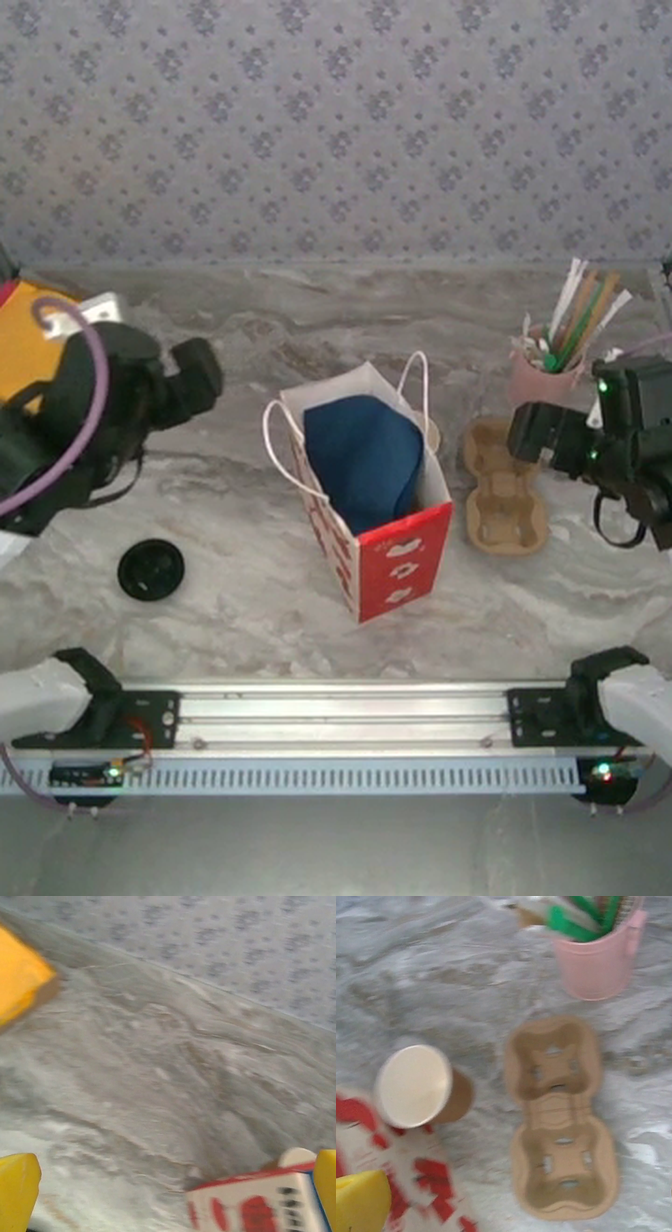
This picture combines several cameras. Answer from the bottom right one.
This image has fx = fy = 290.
> gripper aperture needed for the takeout coffee at pixel (418,1087)?
10.9 cm
